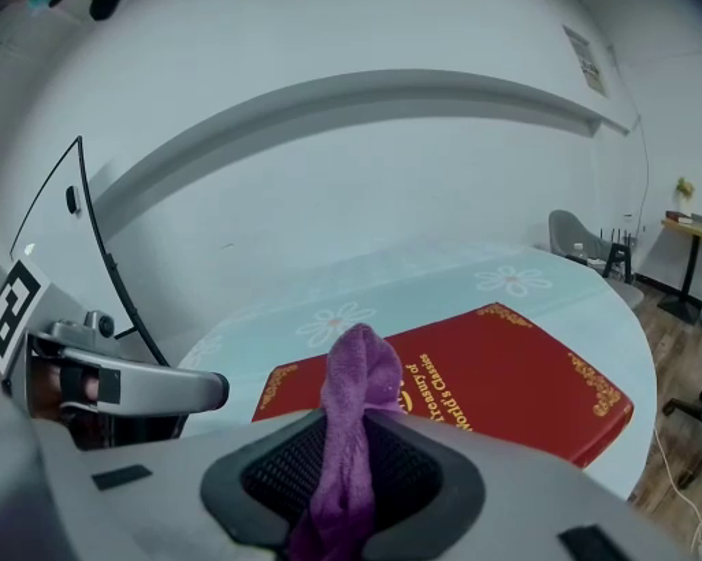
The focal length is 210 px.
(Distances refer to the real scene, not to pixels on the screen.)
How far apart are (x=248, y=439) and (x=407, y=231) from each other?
96.5 cm

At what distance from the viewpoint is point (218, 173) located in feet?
2.49

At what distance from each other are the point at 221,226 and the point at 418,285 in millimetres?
851

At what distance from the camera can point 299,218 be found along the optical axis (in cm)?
86.0

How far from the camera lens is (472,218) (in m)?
0.95

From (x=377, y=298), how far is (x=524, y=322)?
0.29m

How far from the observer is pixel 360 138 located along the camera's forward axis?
2.634 ft

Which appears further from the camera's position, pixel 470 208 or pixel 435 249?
pixel 470 208

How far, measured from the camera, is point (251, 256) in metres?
0.87

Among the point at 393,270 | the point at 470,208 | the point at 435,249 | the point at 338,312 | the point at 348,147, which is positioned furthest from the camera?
the point at 470,208

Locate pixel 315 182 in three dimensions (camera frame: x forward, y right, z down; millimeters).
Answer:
(829, -147, -412)

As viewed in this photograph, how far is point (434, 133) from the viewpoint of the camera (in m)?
0.82

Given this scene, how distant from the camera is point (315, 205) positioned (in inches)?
33.66

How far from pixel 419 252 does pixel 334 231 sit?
376 mm

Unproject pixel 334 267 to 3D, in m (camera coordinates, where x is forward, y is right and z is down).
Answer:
(0.840, -0.067, -0.053)

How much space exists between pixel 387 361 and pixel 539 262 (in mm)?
509

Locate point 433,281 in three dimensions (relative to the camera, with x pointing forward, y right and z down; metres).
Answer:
(0.450, 0.186, 0.000)

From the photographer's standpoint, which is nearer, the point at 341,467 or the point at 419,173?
the point at 341,467

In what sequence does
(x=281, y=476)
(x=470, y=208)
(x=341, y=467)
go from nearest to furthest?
1. (x=281, y=476)
2. (x=341, y=467)
3. (x=470, y=208)

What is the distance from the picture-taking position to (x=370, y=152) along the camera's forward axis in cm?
82.2

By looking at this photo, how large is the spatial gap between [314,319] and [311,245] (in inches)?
21.12

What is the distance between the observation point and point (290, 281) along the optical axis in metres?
0.85

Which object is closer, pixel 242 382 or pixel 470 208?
pixel 242 382
